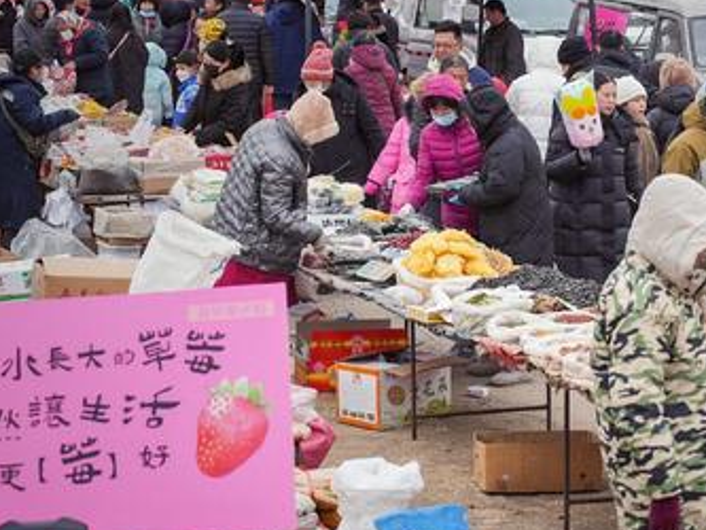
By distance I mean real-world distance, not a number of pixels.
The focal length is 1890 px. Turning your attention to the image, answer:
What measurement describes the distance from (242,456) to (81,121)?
38.1 ft

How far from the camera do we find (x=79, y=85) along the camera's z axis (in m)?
19.5

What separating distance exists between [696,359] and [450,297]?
151 inches

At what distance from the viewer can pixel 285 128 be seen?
10.0 meters

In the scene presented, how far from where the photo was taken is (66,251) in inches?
530

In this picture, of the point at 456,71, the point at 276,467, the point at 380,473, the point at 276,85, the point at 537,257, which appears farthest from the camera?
the point at 276,85

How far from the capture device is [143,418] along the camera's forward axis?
204 inches

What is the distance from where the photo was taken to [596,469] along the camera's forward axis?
9204 millimetres

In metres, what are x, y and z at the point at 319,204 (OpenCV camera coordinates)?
(-0.22, -0.39, 12.28)

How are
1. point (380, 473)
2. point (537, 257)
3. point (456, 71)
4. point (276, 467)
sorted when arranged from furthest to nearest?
point (456, 71) > point (537, 257) > point (380, 473) > point (276, 467)

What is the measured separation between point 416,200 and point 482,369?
1.12 m

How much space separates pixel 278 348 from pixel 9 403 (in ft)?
2.41

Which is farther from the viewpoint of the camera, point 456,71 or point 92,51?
point 92,51

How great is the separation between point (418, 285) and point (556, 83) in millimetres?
5091

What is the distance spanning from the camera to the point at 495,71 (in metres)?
18.2

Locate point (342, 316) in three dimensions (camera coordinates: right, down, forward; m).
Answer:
(-0.07, 0.36, 13.11)

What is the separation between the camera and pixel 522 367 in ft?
28.7

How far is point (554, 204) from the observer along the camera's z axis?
435 inches

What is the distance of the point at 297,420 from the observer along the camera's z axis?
8.24 meters

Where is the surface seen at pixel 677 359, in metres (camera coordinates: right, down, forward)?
(1.01, 0.29, 5.82)

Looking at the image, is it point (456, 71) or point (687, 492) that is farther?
point (456, 71)

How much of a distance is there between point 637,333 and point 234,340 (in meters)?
1.30

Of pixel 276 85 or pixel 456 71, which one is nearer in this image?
pixel 456 71
